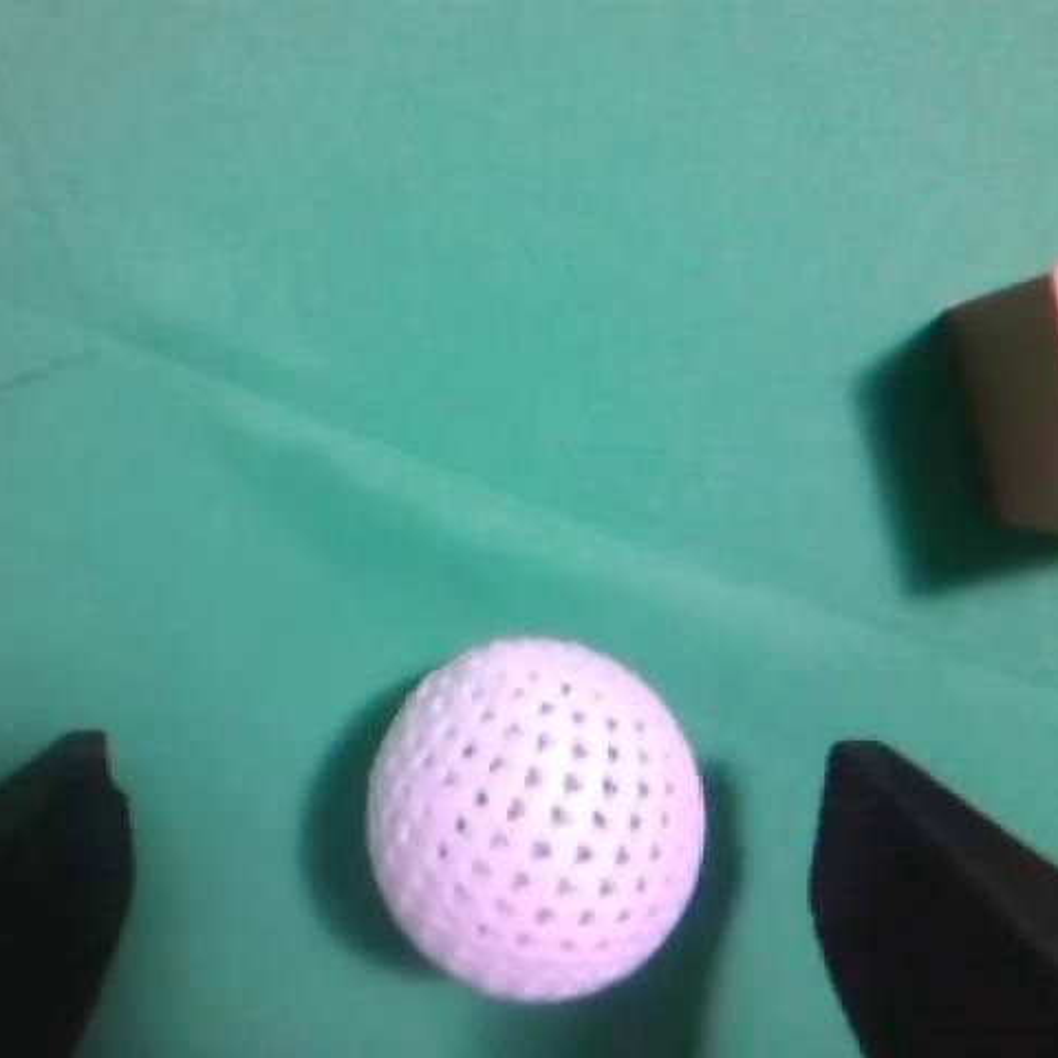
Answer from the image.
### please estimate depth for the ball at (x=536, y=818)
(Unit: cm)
Close to 12.2cm.

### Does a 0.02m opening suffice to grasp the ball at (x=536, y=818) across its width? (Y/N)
N

